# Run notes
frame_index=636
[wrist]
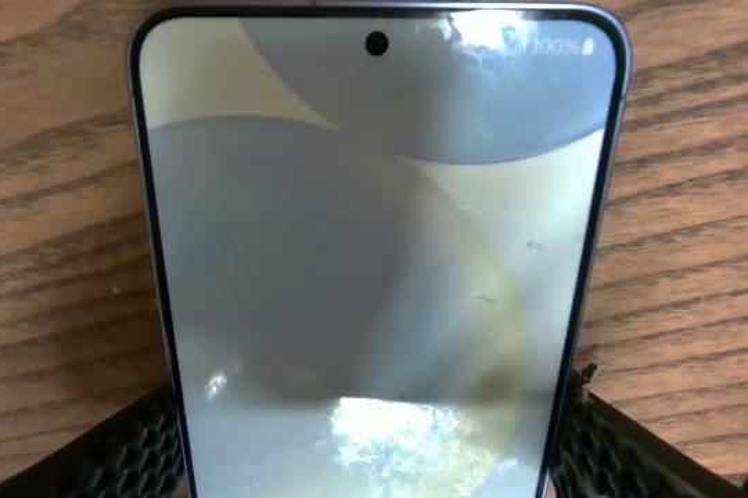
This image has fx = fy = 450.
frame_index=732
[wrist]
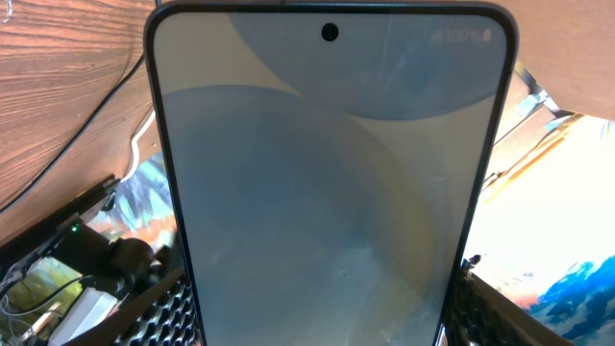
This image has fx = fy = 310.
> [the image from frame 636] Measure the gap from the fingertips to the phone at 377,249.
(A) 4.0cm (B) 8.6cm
(A) 4.0cm
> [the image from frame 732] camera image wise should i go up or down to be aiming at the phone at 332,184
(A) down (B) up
(B) up
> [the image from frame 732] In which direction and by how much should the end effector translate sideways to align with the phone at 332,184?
right: 0.7cm
